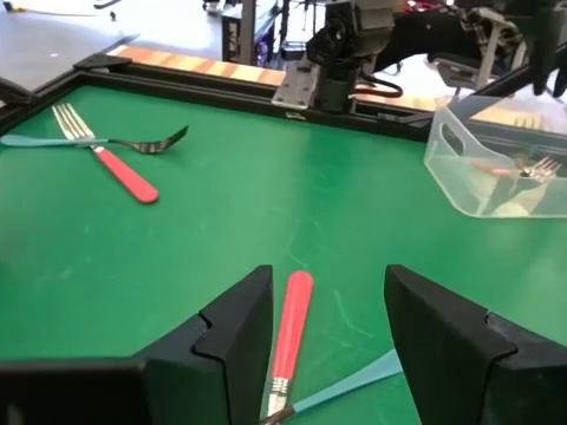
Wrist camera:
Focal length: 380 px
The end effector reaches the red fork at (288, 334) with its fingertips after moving fifteen millimetres left, one hundred eleven millimetres down and one hundred twenty-three millimetres forward.
